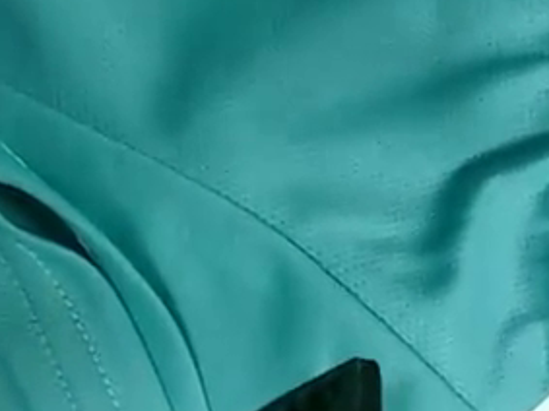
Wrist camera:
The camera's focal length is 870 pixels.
Depth of the point at (88, 394) from the viewer? Use millimeters.

About 174 mm

What's the spatial distance between the point at (88, 394) and the point at (179, 2)? Use millimeters.

About 76 mm

Is the point at (373, 218) at less than 270 mm from the camera?

Yes

How distant is the point at (14, 357) from the point at (88, 332)? Use millimeters.

About 14 mm

Tell me how far into the scene the point at (94, 53) sits, measured from the camera. Use millimeters.

About 173 mm

